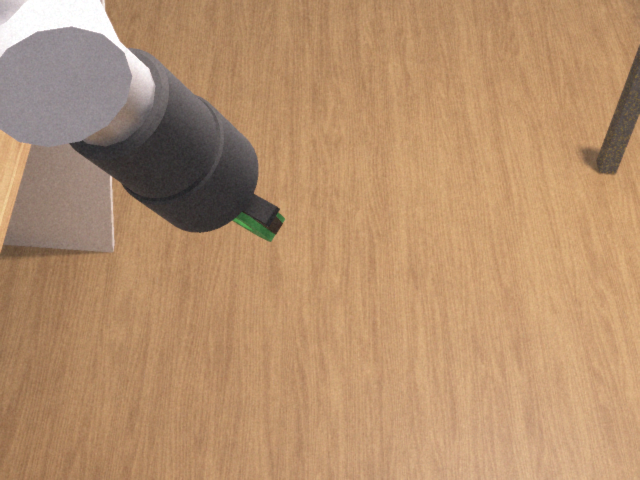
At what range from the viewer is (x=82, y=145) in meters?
0.629

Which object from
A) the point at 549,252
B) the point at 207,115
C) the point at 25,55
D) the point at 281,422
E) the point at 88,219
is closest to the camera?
the point at 25,55

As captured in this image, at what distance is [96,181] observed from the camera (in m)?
1.872

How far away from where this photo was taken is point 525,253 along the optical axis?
2.104 meters

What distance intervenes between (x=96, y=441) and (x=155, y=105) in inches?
46.78

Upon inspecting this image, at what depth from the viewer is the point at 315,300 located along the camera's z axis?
1.965m

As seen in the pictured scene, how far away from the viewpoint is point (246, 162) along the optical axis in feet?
2.325

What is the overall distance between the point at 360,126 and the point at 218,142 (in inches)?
65.25

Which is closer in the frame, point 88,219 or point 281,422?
point 281,422

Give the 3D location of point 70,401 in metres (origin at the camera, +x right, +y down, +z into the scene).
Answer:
(-0.397, 0.257, 1.760)

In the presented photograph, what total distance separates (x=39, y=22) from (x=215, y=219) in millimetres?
219

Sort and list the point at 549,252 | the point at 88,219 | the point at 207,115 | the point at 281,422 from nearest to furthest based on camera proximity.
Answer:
1. the point at 207,115
2. the point at 281,422
3. the point at 88,219
4. the point at 549,252

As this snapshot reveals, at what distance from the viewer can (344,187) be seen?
2.181 m

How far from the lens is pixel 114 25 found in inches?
97.62

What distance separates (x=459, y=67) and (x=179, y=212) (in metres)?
1.893

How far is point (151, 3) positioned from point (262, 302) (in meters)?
0.938

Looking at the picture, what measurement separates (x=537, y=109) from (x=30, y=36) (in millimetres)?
2011

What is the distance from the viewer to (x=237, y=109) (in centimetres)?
231.7

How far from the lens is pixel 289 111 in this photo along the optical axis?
7.644 ft

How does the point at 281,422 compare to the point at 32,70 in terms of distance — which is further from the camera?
the point at 281,422

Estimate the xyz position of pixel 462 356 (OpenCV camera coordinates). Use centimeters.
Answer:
(24.6, 20.1, 191.0)

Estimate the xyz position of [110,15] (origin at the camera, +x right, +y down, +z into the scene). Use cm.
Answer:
(-47.4, -50.8, 250.5)
